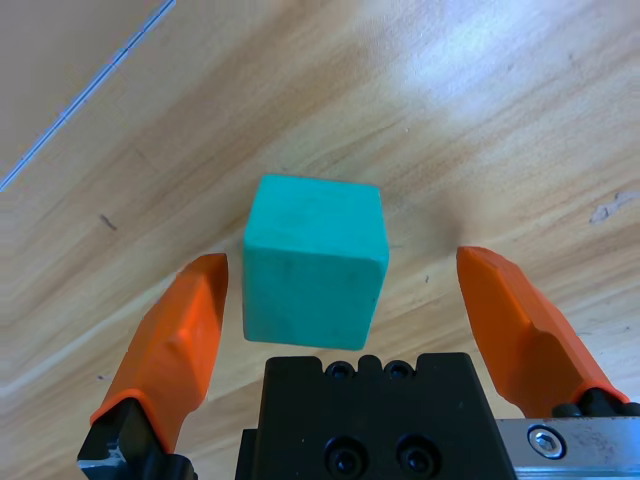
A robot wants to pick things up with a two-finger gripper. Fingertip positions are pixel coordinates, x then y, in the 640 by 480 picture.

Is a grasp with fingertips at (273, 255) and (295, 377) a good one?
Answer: No

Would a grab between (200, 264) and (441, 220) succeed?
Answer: Yes

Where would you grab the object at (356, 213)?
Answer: [[224, 231], [399, 252]]

